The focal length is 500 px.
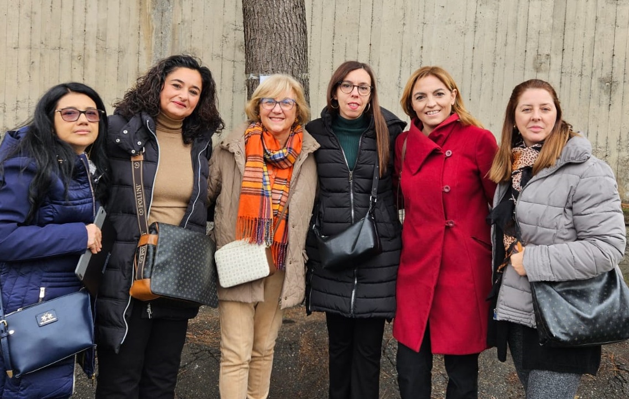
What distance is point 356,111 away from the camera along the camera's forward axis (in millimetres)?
2910

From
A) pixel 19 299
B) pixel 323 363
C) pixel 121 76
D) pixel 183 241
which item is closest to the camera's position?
pixel 19 299

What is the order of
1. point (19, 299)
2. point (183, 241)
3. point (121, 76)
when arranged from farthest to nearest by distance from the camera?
point (121, 76), point (183, 241), point (19, 299)

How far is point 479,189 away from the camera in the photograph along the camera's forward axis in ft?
9.12

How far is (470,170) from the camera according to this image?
8.95 ft

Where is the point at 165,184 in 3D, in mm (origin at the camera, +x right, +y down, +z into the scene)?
(-768, -78, 2574)

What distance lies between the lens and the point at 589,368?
231 centimetres

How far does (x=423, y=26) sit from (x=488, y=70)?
96 cm

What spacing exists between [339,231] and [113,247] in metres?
1.21

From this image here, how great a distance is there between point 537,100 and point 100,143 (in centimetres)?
215

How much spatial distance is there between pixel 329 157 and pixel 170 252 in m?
1.06

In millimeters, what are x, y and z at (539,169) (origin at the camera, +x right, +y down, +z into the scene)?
(1075, -144, 2393)

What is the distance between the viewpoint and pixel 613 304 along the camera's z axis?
2213 mm

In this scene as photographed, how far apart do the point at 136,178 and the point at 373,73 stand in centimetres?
151

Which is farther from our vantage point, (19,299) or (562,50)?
(562,50)

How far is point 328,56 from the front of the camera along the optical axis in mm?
5961

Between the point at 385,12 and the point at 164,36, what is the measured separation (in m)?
2.61

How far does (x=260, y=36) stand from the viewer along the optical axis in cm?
396

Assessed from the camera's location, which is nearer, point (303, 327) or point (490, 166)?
point (490, 166)

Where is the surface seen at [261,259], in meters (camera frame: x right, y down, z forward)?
(-0.29, 0.33, 2.71)

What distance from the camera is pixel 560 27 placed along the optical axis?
19.9 ft

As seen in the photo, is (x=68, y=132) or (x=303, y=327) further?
(x=303, y=327)

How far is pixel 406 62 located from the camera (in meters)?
6.04
